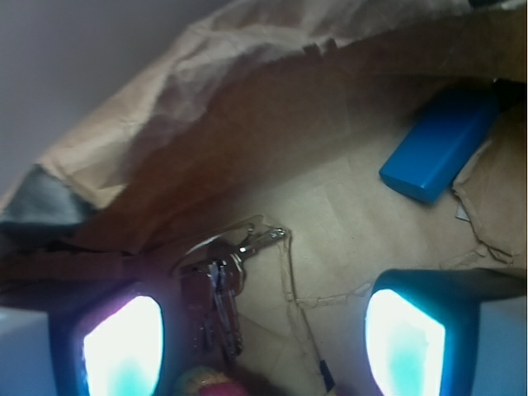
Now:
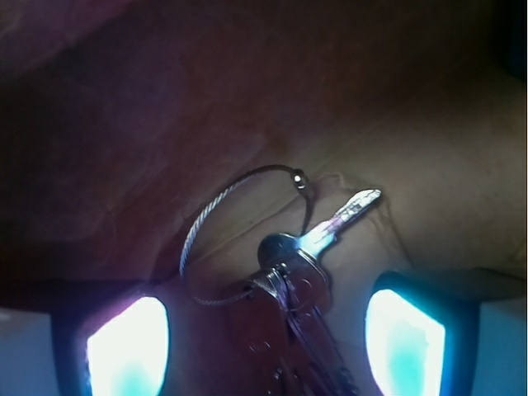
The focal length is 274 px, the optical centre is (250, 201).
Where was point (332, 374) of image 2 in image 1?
[231, 334]
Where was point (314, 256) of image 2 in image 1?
[240, 259]
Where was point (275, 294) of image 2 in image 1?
[210, 276]
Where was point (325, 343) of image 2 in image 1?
[232, 314]
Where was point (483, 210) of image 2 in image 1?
[343, 259]
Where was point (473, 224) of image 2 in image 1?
[334, 265]
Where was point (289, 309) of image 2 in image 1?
[217, 288]
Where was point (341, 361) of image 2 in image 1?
[238, 327]
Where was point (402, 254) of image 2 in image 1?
[290, 271]
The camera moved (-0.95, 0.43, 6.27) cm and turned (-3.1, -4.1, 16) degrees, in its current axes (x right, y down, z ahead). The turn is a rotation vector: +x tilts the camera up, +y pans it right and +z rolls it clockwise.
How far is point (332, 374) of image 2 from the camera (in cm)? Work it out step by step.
Match in image 1: (231, 334)
Lens distortion: too large to triangulate
Depth ≈ 9.3 cm
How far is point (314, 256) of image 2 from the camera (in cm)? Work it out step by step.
Match in image 1: (240, 259)
Lens distortion: small
With the camera's turn undone = (240, 259) rotated by (3.1, 4.1, -16) degrees = (274, 242)
Shift in x = 274 - 314 = -40 px
Pixels from centre = 274 - 250 = 24 px
Depth = (focal length × move right - pixels from centre × move ahead) / shift = (274 × (-0.95) - 24 × 6.27) / (-40) = (-260.3 - 150.48) / (-40) = -410.78 / (-40) = 10.3 cm
